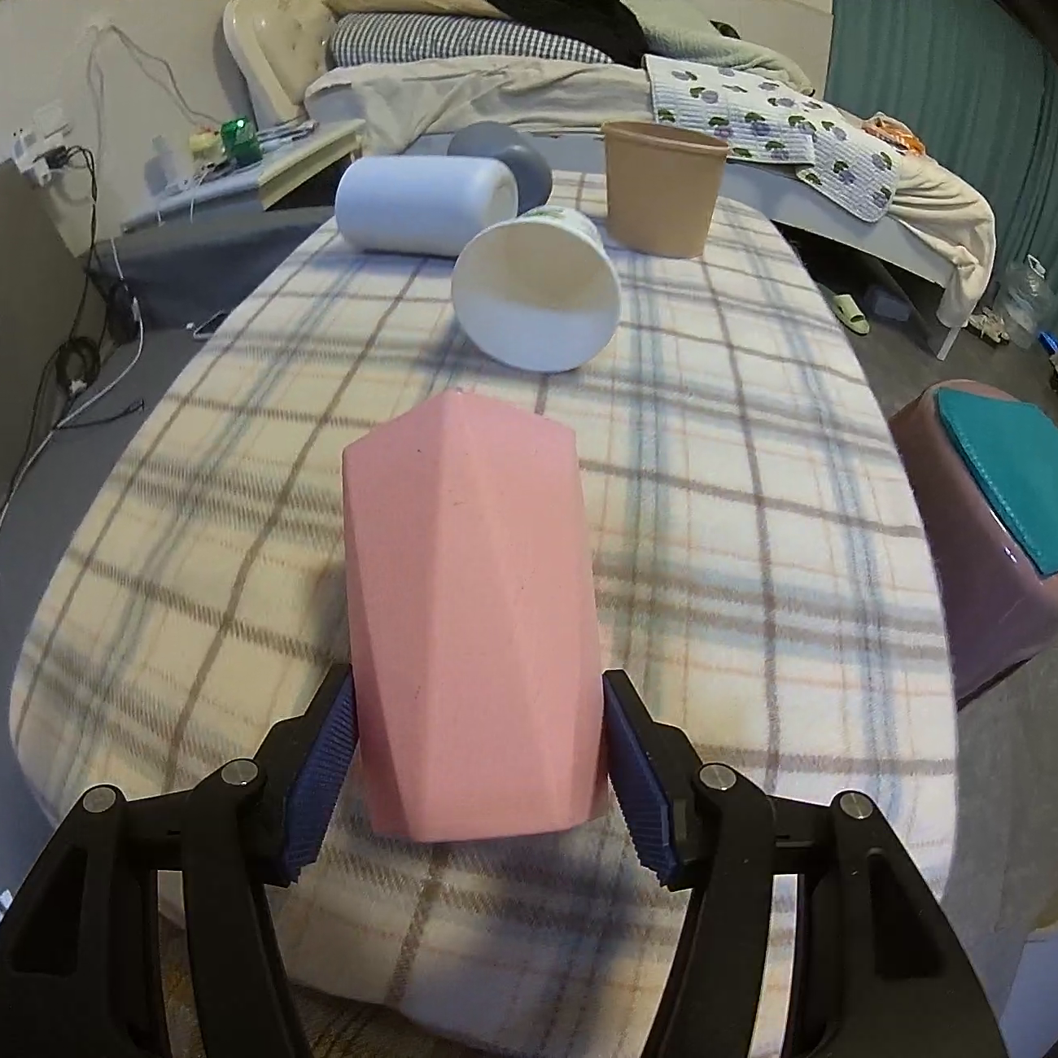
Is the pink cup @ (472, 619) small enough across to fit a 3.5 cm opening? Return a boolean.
False
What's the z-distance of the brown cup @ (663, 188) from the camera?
24.3 cm.
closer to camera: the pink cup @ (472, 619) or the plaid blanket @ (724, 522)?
The pink cup.
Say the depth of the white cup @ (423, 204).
24.7 cm.
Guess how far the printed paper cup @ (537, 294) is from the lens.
19.1 cm.
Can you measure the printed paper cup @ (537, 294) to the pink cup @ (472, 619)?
15.4 cm.
